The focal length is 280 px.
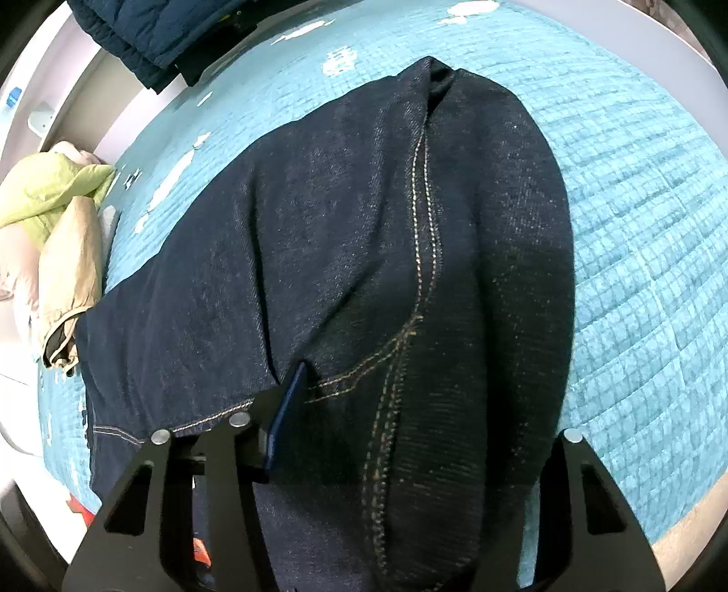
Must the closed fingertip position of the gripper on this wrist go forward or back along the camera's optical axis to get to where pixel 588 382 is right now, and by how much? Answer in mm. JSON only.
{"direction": "back", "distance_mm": 37}

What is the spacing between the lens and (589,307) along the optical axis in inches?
3.98

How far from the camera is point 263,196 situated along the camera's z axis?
0.513ft

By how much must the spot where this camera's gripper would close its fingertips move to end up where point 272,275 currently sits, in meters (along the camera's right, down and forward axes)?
(-0.050, -0.048, 0.015)

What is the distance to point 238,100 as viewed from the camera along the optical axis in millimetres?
308

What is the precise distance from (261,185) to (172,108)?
81.4 cm

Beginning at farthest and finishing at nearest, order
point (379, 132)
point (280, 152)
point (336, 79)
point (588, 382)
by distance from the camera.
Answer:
1. point (336, 79)
2. point (280, 152)
3. point (379, 132)
4. point (588, 382)

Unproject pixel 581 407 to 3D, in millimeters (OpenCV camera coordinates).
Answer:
(97, 49, 91)

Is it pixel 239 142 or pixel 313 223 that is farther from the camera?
pixel 239 142

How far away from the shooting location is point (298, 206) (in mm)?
147

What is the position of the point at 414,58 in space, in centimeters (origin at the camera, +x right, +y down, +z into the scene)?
(4.8, -23.2, 19.7)

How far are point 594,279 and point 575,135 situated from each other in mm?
103

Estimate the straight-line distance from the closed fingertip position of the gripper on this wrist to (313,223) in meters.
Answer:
0.08

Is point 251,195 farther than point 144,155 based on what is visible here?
No

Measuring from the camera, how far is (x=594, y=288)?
4.02 inches

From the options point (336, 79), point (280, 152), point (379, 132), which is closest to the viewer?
point (379, 132)

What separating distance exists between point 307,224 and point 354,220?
27mm

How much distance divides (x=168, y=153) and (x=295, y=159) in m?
0.41

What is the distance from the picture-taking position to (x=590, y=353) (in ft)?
0.32

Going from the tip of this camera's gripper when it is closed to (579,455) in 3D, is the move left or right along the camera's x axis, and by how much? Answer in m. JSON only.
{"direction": "right", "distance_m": 0.062}

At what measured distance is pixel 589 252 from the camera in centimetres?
10.7

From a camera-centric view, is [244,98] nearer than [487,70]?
No

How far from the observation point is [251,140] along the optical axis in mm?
237

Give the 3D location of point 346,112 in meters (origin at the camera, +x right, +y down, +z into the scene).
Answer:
(-0.012, -0.116, 0.150)

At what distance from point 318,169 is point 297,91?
18.6cm

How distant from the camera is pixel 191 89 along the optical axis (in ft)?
1.80

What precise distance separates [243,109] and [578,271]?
1.281 ft
